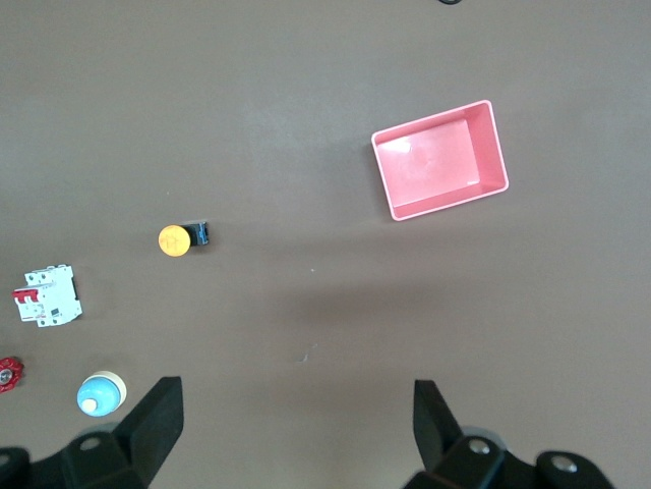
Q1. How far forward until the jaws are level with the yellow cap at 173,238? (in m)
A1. Estimated 0.326 metres.

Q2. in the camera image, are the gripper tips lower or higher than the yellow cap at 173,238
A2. In the camera image, the gripper tips appear lower than the yellow cap at 173,238.

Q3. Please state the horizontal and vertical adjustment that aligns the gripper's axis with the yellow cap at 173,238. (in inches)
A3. Go 6.9 inches to the left and 1.2 inches up.

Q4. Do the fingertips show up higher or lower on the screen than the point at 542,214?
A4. In the picture, the fingertips appear lower than the point at 542,214.

